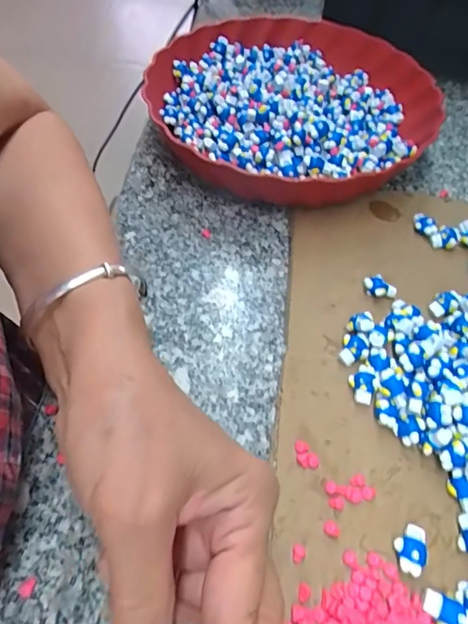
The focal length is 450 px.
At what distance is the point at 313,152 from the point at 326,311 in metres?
0.126

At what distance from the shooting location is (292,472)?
244 millimetres

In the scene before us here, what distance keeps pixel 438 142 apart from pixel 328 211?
0.528 ft

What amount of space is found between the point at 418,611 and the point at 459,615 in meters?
0.017

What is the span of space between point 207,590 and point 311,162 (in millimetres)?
284

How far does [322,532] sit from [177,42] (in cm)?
43.2

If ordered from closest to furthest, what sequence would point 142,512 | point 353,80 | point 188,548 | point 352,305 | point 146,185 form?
point 142,512 → point 188,548 → point 352,305 → point 146,185 → point 353,80

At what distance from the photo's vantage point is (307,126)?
0.339 m

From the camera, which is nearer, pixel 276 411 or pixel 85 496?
pixel 85 496

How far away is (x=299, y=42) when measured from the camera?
0.451 meters

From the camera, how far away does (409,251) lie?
1.136 ft

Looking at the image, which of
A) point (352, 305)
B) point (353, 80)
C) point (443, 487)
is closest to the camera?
point (443, 487)

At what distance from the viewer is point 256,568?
150mm

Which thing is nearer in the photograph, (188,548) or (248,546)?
(248,546)

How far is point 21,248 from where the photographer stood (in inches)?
9.23

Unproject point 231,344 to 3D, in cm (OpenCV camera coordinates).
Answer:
(-0.2, 2.1, 29.1)

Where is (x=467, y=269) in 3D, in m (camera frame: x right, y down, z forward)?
(0.173, -0.031, 0.330)

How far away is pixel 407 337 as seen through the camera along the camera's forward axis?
282 millimetres

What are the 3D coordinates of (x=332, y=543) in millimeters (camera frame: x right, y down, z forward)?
(50, 117, 225)

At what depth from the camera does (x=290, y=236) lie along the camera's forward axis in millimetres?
348

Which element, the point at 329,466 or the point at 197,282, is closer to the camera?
the point at 329,466

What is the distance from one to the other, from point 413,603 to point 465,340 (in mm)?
150

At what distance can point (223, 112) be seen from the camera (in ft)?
1.239
